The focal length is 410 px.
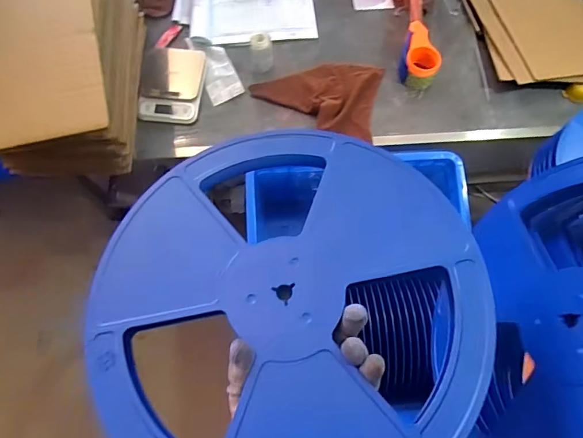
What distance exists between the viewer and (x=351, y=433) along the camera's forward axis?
0.287 metres

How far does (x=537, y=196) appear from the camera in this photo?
44.2cm

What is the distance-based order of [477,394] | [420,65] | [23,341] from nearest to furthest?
1. [477,394]
2. [420,65]
3. [23,341]

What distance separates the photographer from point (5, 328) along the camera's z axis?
4.360ft

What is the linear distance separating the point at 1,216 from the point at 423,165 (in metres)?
1.349

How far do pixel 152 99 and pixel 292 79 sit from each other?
0.339 meters

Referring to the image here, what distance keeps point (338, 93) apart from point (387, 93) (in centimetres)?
14.2

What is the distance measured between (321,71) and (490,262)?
27.30 inches

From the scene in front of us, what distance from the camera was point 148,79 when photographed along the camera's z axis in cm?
99.5

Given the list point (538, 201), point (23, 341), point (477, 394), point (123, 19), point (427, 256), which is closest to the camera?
point (477, 394)

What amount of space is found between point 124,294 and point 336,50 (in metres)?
0.902

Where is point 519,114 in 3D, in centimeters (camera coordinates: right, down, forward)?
(57.0, -25.9, 101.8)

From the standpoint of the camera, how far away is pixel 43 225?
1.404 meters

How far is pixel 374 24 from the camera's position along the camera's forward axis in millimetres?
1083

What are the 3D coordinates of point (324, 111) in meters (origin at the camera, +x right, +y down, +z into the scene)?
(0.076, -0.249, 0.948)

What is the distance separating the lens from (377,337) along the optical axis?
338 mm

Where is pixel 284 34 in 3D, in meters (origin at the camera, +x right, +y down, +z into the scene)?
(-0.019, -0.460, 1.018)

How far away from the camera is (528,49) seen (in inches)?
39.84

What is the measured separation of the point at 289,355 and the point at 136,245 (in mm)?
173

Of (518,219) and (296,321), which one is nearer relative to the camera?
(296,321)

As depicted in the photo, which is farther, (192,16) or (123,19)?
(192,16)

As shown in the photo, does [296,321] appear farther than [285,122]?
No

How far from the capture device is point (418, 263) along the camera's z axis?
1.122 feet
